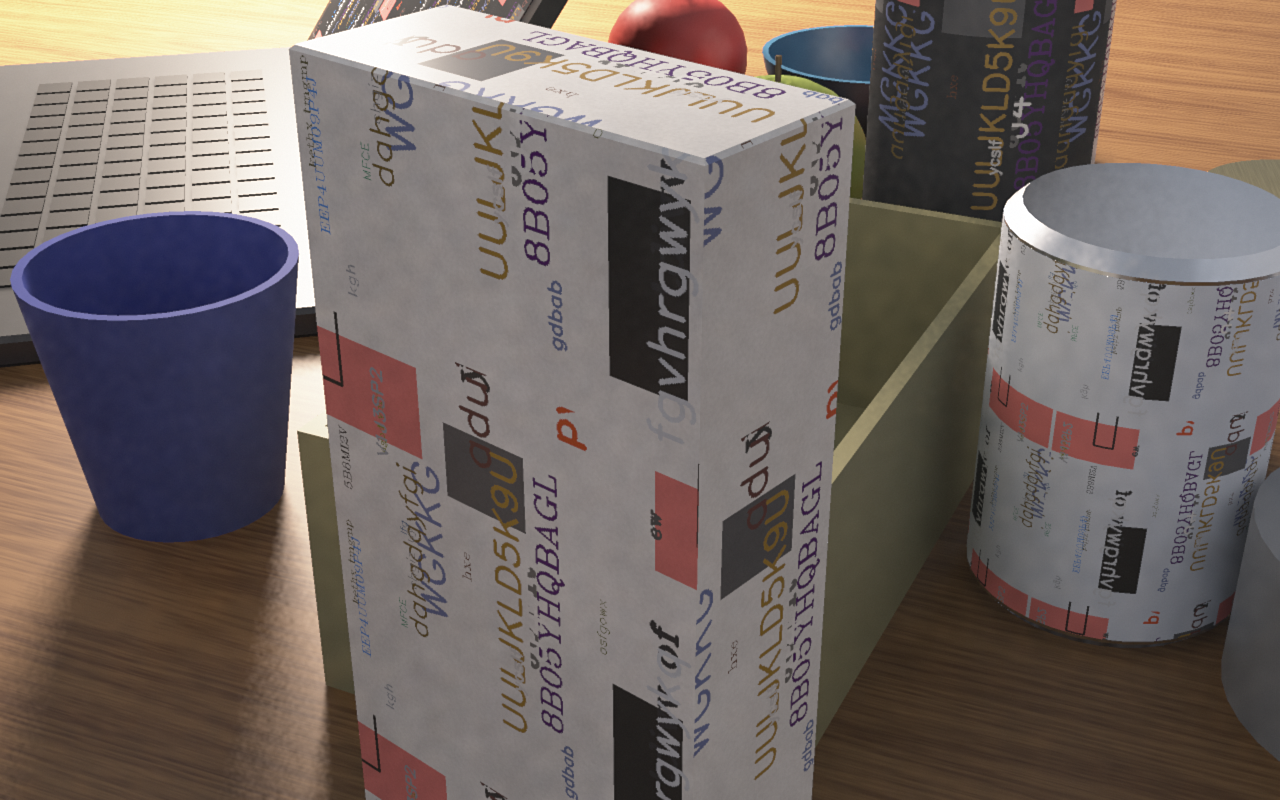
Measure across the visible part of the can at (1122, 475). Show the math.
Actual size ≈ 12.6 cm
Endpoints: (1104, 645), (1157, 164)
Size in pixels = √((1157 - 1104)² + (645 - 164)²) = 484 px
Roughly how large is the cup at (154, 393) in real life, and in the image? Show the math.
Actual size ≈ 10.0 cm
Endpoints: (154, 213), (154, 541)
Size in pixels = 541 - 213 = 328 px
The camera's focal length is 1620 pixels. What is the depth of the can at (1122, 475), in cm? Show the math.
Distance from the camera = focal length · actual size / size in pixels = 1620 · 12.6 / 484 = 42.2 cm
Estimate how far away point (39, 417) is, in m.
0.54
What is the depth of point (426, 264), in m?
0.28
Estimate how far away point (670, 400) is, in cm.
25.2
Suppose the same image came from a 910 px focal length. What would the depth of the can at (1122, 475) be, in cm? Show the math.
Distance from the camera = focal length · actual size / size in pixels = 910 · 12.6 / 484 = 23.7 cm
